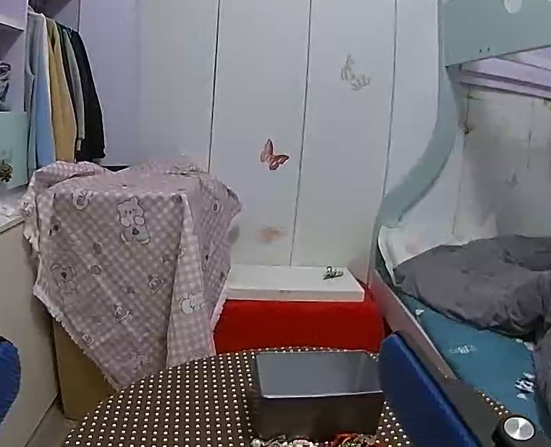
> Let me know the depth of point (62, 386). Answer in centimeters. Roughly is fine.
I'd estimate 131 centimeters.
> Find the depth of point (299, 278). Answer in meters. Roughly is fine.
The camera is 1.88 meters from point (299, 278).
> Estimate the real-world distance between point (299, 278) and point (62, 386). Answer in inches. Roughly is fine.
Roughly 41 inches in a straight line.
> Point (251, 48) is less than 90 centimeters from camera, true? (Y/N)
N
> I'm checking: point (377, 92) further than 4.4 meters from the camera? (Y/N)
N
